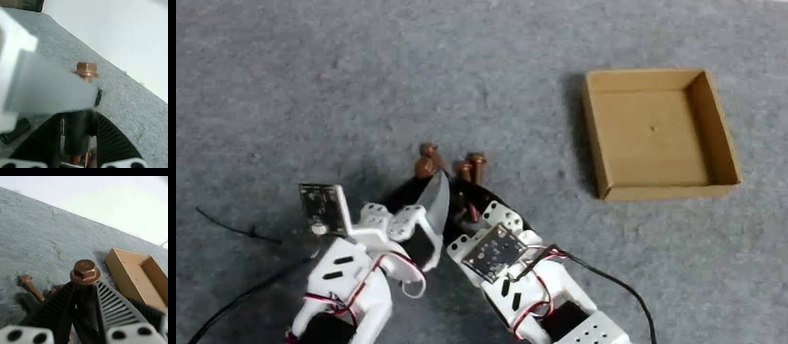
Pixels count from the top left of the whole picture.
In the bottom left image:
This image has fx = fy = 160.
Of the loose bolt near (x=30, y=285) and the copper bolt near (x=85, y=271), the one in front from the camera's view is the copper bolt.
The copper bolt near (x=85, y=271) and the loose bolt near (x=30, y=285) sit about 15.2 centimetres from each other.
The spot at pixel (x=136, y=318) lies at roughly 8.5 centimetres from the camera.
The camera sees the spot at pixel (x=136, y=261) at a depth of 45.9 centimetres.
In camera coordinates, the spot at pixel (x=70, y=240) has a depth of 36.7 centimetres.
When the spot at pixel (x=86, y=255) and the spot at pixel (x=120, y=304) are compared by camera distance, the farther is the spot at pixel (x=86, y=255).
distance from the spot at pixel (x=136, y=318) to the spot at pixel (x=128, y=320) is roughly 0.4 centimetres
